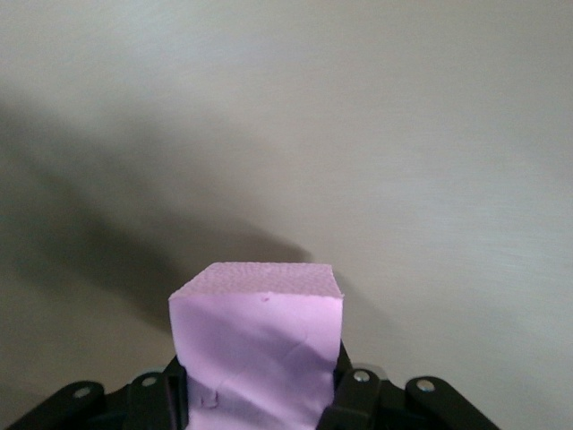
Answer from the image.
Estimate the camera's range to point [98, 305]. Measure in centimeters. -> 20.7
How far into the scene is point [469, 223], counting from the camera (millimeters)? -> 192
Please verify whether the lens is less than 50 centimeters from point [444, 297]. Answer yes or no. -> Yes
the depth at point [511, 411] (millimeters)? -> 203
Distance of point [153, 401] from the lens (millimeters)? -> 98
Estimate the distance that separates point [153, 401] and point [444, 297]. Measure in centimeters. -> 16.2
